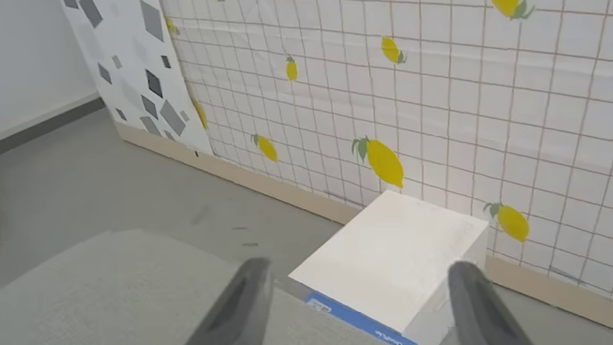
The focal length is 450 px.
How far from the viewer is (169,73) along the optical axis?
3.835 ft

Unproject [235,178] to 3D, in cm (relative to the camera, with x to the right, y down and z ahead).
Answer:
(-18.7, 1.8, 123.2)

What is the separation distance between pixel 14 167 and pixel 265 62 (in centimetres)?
114.7

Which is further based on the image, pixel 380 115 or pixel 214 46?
pixel 214 46

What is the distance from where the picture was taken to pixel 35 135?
69.85 inches

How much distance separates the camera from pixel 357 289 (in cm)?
65.2

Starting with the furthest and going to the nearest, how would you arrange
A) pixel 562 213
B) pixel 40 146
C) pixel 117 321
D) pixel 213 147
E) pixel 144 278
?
1. pixel 40 146
2. pixel 213 147
3. pixel 562 213
4. pixel 144 278
5. pixel 117 321

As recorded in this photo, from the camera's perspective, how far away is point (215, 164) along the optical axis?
1.27m

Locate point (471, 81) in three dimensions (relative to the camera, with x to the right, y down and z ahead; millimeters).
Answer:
(237, -131, 649)

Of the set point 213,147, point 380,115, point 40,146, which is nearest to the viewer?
point 380,115

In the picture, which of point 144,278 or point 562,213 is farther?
point 562,213

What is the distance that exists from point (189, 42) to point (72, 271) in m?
0.71

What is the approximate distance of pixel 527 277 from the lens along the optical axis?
0.73 meters

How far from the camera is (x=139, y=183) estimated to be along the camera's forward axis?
1359 millimetres

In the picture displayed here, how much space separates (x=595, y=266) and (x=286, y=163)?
64.9 centimetres

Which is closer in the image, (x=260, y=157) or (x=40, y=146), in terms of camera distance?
(x=260, y=157)

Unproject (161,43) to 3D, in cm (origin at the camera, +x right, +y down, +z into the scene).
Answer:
(-33.5, -29.8, 112.9)

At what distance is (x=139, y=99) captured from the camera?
1.35 metres

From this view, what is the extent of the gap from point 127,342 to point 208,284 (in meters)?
0.08

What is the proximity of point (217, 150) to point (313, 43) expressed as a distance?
1.629 feet

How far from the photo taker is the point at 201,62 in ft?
3.53

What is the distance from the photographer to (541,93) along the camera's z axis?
1.922ft

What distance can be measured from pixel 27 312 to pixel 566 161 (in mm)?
660
